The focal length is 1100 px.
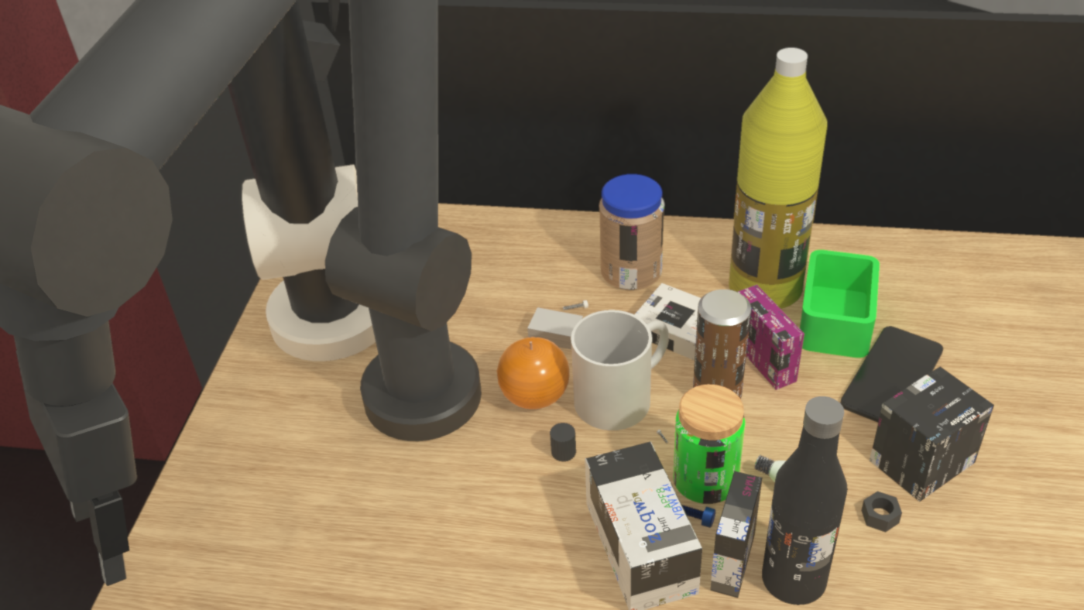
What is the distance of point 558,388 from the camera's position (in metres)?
1.164

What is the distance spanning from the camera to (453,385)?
3.881ft

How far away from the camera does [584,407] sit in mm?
1166

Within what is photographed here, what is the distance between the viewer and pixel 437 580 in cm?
104.4

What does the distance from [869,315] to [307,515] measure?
0.634 metres

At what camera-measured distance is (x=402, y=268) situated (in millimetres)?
1031

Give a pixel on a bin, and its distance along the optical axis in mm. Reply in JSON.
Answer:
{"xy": [842, 296], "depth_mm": 1302}

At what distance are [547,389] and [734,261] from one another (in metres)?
0.290

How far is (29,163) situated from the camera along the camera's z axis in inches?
23.35

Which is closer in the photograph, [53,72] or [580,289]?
[580,289]

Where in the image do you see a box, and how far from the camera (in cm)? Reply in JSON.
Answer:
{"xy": [773, 340], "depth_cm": 116.8}

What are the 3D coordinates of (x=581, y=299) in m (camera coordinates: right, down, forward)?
(0.047, -0.007, 1.326)

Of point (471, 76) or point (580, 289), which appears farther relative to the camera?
point (471, 76)

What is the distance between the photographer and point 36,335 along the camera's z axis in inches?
25.78

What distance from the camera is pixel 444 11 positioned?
150.2cm

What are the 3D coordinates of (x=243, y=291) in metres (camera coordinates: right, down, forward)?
(-0.757, -0.034, 2.798)

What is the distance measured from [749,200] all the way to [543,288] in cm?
28.0

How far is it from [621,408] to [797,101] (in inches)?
14.27

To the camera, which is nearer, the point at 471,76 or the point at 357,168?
the point at 357,168
